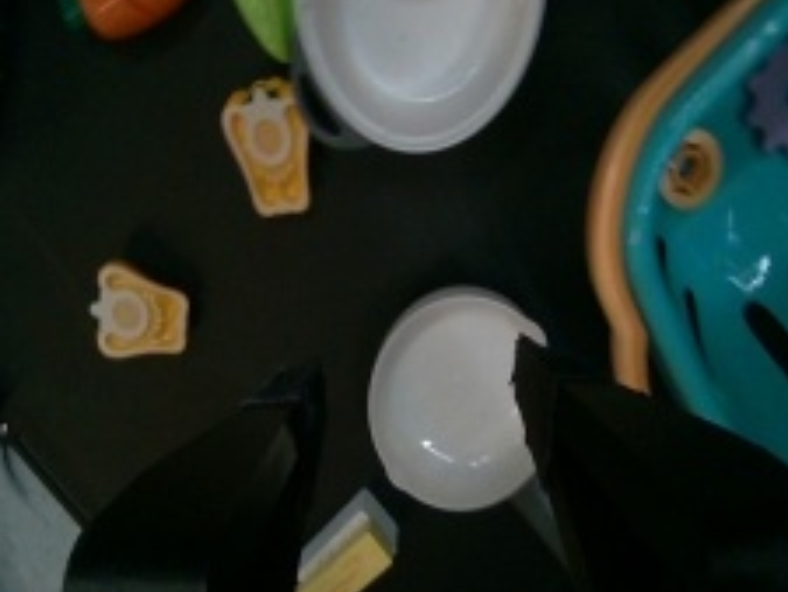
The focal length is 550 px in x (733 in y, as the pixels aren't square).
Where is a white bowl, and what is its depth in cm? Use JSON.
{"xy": [411, 57], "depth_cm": 31.5}
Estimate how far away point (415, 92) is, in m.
0.318
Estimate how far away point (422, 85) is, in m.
0.317
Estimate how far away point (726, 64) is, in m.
0.187
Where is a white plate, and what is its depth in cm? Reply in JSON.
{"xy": [446, 425], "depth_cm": 36.9}
